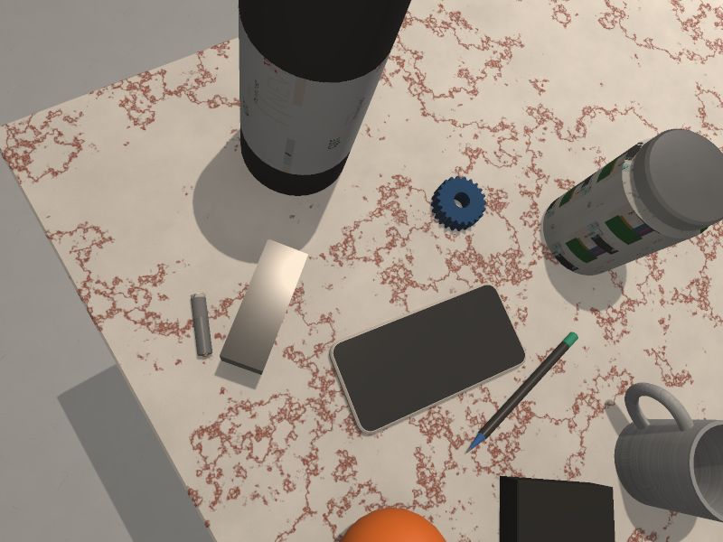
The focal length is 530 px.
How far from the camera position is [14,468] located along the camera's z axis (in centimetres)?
105.4

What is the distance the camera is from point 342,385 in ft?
1.28

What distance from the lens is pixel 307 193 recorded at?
42.6 cm

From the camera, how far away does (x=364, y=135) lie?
45.5 centimetres

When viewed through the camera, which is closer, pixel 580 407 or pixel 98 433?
pixel 580 407

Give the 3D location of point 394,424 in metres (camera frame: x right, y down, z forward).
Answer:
(0.024, 0.113, 0.390)

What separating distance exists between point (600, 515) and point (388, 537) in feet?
0.56

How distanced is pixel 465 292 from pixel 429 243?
1.99 inches

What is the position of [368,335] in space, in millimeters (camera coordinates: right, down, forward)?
(5, 49, 402)

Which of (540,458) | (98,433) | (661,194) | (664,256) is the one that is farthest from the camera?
(98,433)

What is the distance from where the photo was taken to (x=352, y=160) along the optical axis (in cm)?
44.6

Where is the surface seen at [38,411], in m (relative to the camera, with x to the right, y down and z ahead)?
(-0.666, 0.290, 1.088)

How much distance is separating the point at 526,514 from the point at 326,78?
12.53 inches

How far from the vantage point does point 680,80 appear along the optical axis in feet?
1.80

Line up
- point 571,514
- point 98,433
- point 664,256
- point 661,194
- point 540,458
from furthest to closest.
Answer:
point 98,433, point 664,256, point 540,458, point 571,514, point 661,194

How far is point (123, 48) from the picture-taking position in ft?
4.37

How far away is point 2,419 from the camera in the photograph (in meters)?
1.07

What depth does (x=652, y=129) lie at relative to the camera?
52.5 cm

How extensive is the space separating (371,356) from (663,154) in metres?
0.24

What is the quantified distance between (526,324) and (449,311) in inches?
2.82

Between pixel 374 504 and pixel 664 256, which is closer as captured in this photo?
pixel 374 504

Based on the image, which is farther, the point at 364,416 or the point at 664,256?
the point at 664,256

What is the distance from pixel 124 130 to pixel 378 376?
273 millimetres
